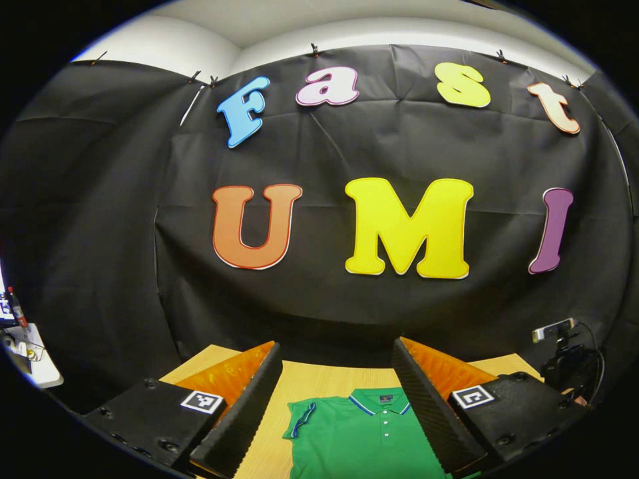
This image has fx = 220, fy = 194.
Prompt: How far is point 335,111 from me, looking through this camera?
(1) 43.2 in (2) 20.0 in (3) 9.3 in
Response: (2) 20.0 in

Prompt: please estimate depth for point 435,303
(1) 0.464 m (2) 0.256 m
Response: (1) 0.464 m

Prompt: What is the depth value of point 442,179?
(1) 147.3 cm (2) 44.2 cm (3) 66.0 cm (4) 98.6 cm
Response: (2) 44.2 cm

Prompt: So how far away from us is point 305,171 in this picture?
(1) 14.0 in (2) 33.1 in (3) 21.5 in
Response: (3) 21.5 in

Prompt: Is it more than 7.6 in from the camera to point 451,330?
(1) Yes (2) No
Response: (1) Yes

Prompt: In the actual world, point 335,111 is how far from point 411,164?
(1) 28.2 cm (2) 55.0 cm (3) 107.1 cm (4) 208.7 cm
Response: (1) 28.2 cm

